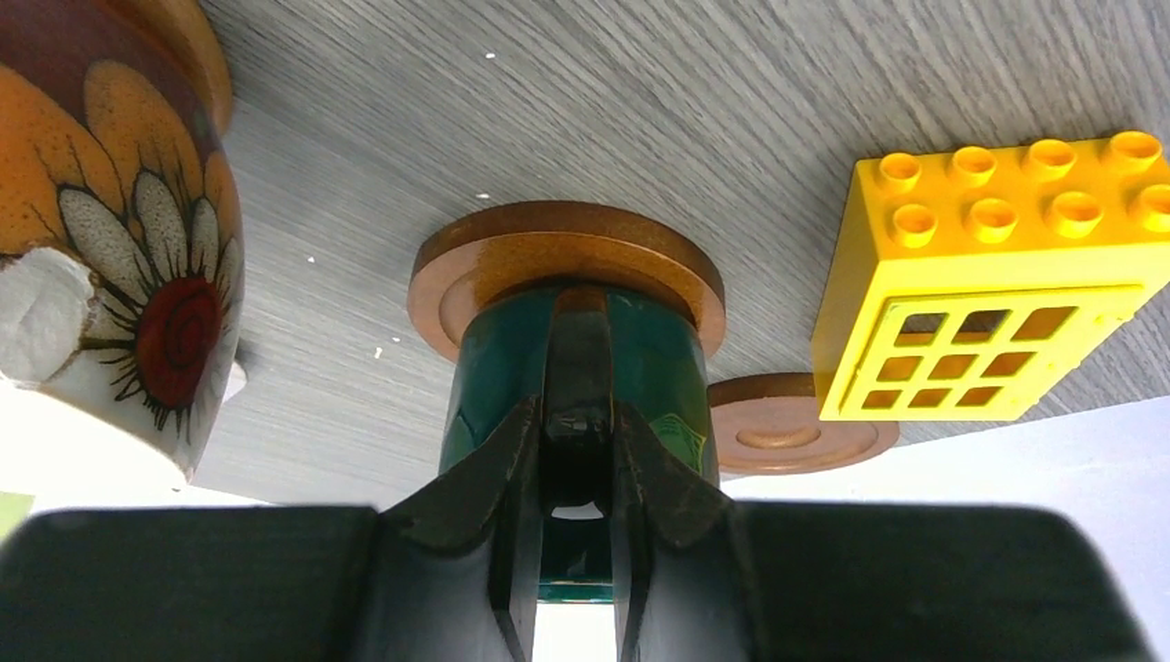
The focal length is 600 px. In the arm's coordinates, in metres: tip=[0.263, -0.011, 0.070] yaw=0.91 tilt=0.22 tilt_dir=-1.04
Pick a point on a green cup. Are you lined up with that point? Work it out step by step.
Green cup: pixel (500, 373)
Going straight down, the gripper lands at: (583, 316)
Offset right in the image ≈ -0.022 m
Offset up in the image ≈ -0.014 m
Image right, in the arm's axes = (cos(yaw), sin(yaw)) = (cos(0.91), sin(0.91)) = (0.614, 0.790)
Image up, in the arm's axes = (-sin(yaw), cos(yaw)) = (-0.790, 0.614)
Move = offset right · image right + offset up · image up = -0.022 · (0.614, 0.790) + (-0.014) · (-0.790, 0.614) = (-0.002, -0.026) m
New position = tip + move = (0.263, -0.011) + (-0.002, -0.026) = (0.261, -0.037) m
Length of the move = √((-0.002)² + (-0.026)²) = 0.026 m
Lined up (within 0.02 m)? 0.026 ≥ 0.02, so no
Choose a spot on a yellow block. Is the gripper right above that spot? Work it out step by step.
Yellow block: pixel (994, 276)
Going straight down, the gripper lands at: (583, 316)
Offset right in the image ≈ 0.095 m
Offset up in the image ≈ 0.027 m
Image right, in the arm's axes = (cos(yaw), sin(yaw)) = (cos(0.91), sin(0.91)) = (0.614, 0.790)
Image up, in the arm's axes = (-sin(yaw), cos(yaw)) = (-0.790, 0.614)
Move = offset right · image right + offset up · image up = 0.095 · (0.614, 0.790) + 0.027 · (-0.790, 0.614) = (0.037, 0.092) m
New position = tip + move = (0.263, -0.011) + (0.037, 0.092) = (0.300, 0.081) m
Length of the move = √(0.037² + 0.092²) = 0.099 m
Lined up (within 0.02 m)? 0.099 ≥ 0.02, so no
